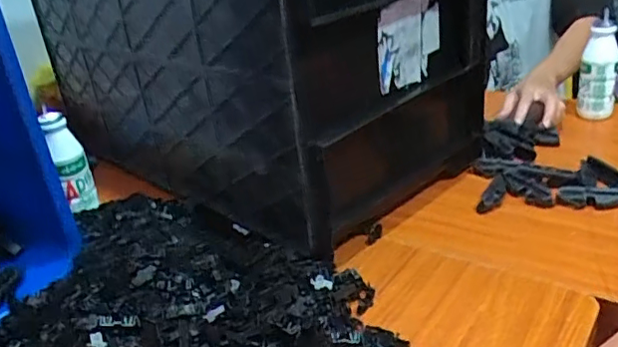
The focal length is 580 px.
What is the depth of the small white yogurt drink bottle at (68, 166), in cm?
76.4
